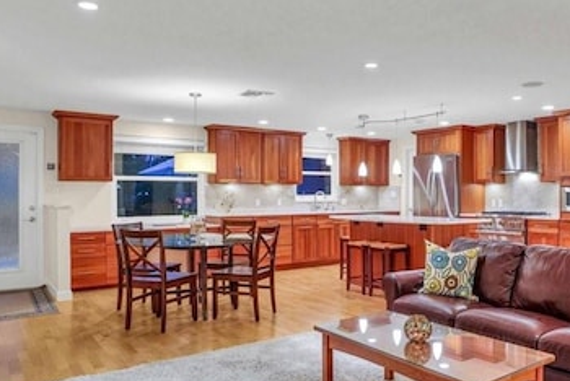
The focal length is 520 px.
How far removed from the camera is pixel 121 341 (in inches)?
185

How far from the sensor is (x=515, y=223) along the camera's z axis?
6.94 m

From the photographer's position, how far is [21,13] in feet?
11.5

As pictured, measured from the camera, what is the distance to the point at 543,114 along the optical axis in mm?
6798

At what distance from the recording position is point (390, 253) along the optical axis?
20.1 feet

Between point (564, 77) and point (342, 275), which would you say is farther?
point (342, 275)

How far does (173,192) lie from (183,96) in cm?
256

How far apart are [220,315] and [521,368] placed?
3667 mm

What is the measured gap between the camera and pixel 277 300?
6.13 m

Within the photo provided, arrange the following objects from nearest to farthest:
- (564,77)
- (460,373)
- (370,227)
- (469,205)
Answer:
(460,373) → (564,77) → (370,227) → (469,205)

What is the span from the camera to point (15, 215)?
729cm

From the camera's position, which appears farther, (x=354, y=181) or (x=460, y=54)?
(x=354, y=181)

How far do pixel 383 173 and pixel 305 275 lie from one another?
330 centimetres

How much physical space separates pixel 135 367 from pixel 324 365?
61.7 inches

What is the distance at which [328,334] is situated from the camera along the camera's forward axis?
309 centimetres

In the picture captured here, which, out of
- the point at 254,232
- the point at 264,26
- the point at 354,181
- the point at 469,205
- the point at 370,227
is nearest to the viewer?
the point at 264,26

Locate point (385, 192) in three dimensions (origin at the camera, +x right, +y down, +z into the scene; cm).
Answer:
(207, 5, 1043)

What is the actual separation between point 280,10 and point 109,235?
480cm

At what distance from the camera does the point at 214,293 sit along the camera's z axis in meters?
5.43

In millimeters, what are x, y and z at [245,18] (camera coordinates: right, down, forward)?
(-233, -1095, 3432)

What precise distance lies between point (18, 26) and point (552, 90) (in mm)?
4760

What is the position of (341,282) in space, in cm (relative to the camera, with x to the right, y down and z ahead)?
(81, 129, 720)

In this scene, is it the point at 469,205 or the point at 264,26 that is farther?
the point at 469,205
